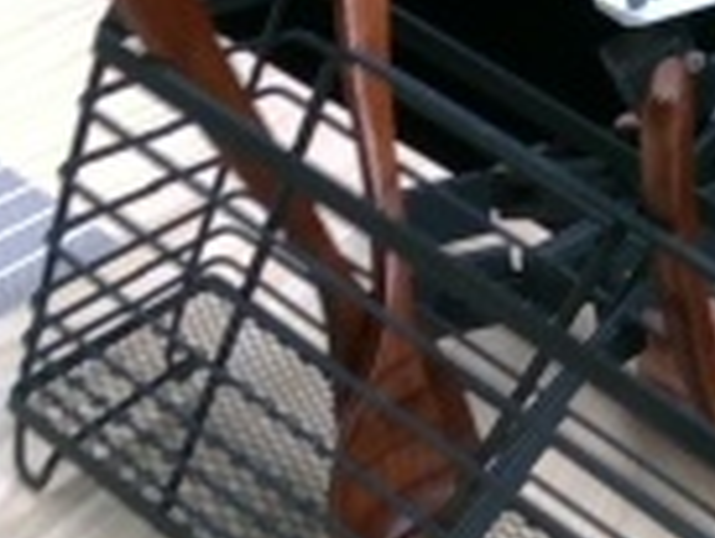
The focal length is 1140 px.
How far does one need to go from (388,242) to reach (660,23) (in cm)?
19.0

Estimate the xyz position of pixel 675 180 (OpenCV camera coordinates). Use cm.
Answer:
(4.7, -1.3, 16.7)

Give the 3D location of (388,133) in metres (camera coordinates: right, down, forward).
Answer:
(0.007, -0.031, 0.255)

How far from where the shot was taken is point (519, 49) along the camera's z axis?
1.373 meters

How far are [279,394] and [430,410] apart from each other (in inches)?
3.67

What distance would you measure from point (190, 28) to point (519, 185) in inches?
8.69

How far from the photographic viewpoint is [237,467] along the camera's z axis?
12.28 inches

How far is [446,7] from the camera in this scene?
1393 millimetres

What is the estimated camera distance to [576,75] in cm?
135.8

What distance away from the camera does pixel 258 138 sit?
0.200 m

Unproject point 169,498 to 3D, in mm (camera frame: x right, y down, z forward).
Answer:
(-41, 50, 248)

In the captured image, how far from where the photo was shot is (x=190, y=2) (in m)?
0.206

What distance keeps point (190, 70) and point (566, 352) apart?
0.281ft

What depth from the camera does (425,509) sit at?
0.248 m

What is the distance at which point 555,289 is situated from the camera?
33.1cm

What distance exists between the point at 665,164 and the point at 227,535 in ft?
0.546

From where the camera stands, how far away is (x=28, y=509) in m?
0.278
